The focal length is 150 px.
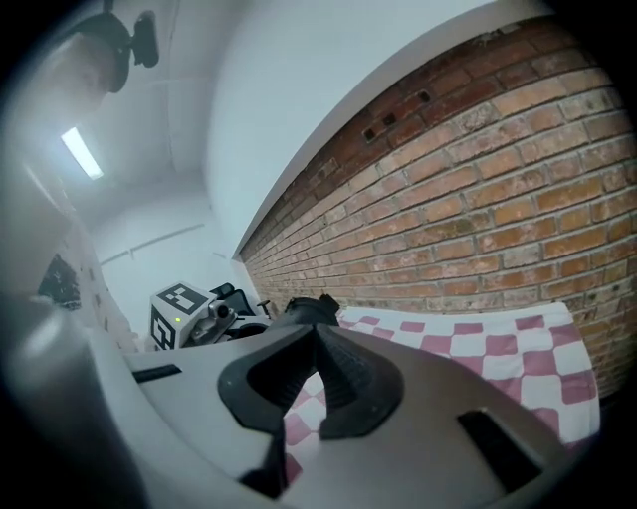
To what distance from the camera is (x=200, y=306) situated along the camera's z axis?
15.9cm

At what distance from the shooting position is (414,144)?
31.6cm

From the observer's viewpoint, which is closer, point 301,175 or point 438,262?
point 438,262

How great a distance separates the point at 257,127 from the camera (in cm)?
54.8

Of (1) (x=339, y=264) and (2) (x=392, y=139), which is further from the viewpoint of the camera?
(1) (x=339, y=264)

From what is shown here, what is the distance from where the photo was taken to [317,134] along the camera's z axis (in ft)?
1.30

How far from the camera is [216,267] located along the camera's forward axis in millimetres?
2161

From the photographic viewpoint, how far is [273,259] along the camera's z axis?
1283mm

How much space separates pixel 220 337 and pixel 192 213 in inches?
112.50

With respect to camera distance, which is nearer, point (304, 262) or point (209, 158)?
point (304, 262)

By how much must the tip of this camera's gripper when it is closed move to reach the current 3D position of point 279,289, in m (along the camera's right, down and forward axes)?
(-0.371, 0.307, 1.331)

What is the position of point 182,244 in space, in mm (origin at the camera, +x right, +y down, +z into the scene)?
(-2131, -146, 1917)

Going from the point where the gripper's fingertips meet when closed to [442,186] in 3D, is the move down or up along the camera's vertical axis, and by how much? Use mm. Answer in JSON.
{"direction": "up", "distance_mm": 228}

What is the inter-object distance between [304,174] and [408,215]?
1.606 feet

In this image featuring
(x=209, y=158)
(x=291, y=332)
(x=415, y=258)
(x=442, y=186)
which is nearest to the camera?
(x=291, y=332)

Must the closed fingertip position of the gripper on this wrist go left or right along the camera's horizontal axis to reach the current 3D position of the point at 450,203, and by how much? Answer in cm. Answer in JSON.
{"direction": "right", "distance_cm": 35.4}

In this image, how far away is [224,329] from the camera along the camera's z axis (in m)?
0.17

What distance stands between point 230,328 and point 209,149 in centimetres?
199.5

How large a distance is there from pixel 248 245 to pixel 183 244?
4.251 ft

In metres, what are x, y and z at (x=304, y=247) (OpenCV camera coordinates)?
(-0.078, -0.036, 0.867)

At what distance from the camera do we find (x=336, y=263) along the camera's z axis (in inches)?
27.89

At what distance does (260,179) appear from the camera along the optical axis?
26.73 inches

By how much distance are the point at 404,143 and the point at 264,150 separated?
555 millimetres

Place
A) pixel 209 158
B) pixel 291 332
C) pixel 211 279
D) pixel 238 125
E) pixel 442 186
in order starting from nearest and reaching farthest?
pixel 291 332, pixel 442 186, pixel 238 125, pixel 209 158, pixel 211 279

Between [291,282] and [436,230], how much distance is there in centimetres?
102.8

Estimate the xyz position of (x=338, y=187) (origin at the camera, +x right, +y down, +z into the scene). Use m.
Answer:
(0.082, -0.254, 0.550)

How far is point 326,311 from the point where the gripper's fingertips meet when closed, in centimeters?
5.5
